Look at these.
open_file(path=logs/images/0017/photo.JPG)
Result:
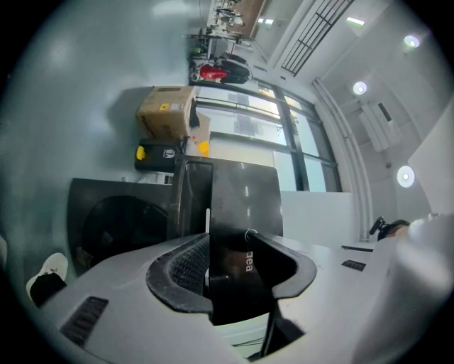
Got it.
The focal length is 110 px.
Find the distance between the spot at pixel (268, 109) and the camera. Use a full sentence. Looking through the camera, the spot at pixel (268, 109) is about 2.38 m away.
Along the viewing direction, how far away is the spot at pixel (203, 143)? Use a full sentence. The camera depth at the spot at pixel (203, 143) is 1.06 m.
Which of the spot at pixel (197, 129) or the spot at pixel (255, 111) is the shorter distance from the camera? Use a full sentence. Of the spot at pixel (197, 129) and the spot at pixel (255, 111), the camera is closer to the spot at pixel (197, 129).
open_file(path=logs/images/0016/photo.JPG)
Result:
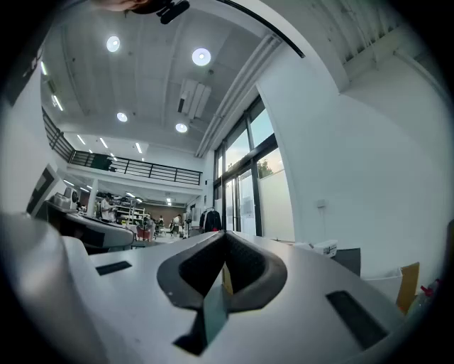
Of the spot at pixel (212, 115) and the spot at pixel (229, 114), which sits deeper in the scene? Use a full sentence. Measured from the camera, the farther of the spot at pixel (212, 115) and the spot at pixel (229, 114) is the spot at pixel (212, 115).
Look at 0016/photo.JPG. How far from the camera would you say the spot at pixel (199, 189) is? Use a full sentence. The depth of the spot at pixel (199, 189) is 5.50 m.
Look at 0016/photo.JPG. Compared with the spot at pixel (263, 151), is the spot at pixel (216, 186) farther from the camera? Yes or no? Yes.
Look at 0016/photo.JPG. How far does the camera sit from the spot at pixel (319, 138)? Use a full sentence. Seen from the camera, the spot at pixel (319, 138) lies at a depth of 1.03 m.
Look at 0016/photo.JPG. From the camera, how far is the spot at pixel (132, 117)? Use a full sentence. The spot at pixel (132, 117) lies at roughly 4.42 m from the camera.
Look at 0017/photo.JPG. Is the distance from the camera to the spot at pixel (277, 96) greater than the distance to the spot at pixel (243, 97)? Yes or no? Yes.
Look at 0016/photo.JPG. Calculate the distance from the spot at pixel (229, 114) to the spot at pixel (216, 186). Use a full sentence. Between the spot at pixel (229, 114) and the spot at pixel (216, 186), the distance is 3.03 m.
